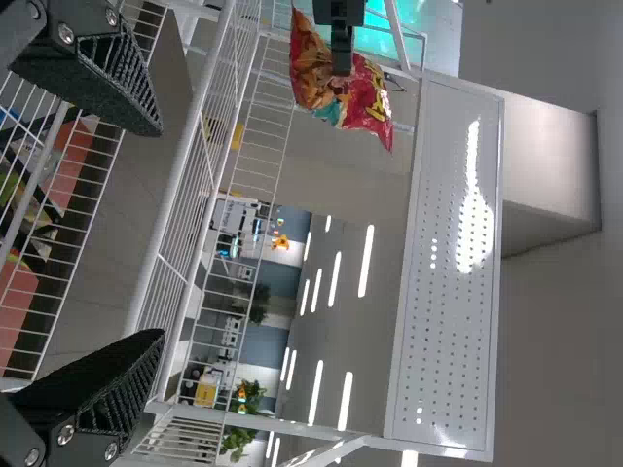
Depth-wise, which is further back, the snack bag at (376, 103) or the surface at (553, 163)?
The surface at (553, 163).
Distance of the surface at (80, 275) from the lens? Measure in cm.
60.9 centimeters.
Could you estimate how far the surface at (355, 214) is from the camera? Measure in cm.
244.9 centimeters.
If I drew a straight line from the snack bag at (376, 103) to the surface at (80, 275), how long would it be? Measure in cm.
54.0 centimeters.
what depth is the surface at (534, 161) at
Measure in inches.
79.2 inches.
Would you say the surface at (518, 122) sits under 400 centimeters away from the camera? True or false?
True.
